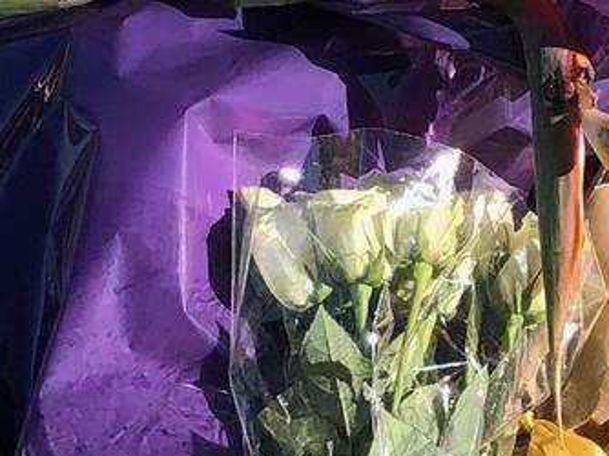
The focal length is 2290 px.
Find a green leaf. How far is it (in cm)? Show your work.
Location: (336, 373)
Endpoints: (319, 309), (354, 440)
Size in the image = sqrt((354 - 319)^2 + (440 - 309)^2) = 136 px
Physical size: about 8.1 cm
Depth = focal length * physical size / size in the image = 2290 * 8.1 / 136 = 136.4 cm
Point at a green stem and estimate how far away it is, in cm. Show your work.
Location: (411, 329)
Endpoints: (394, 409), (425, 263)
Size in the image = sqrt((425 - 394)^2 + (409 - 263)^2) = 149 px
Physical size: about 9.0 cm
Depth = focal length * physical size / size in the image = 2290 * 9.0 / 149 = 138.3 cm
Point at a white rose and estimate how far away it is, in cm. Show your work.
Location: (281, 245)
Endpoints: (261, 188), (303, 307)
Size in the image = sqrt((303 - 261)^2 + (307 - 188)^2) = 126 px
Physical size: about 7.7 cm
Depth = focal length * physical size / size in the image = 2290 * 7.7 / 126 = 139.9 cm
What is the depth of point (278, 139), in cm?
145.3
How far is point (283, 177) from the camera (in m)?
1.452
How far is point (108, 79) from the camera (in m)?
1.433
